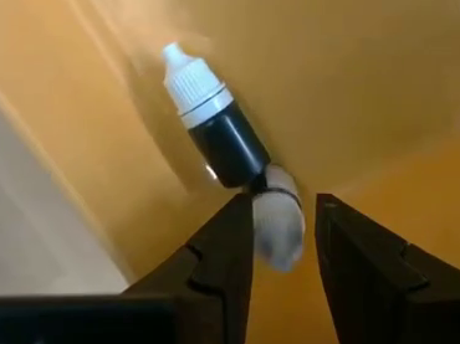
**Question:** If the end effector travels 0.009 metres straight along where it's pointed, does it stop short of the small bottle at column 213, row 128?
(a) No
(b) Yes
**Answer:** b

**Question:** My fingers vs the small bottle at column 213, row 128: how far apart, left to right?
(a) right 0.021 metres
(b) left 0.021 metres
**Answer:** b

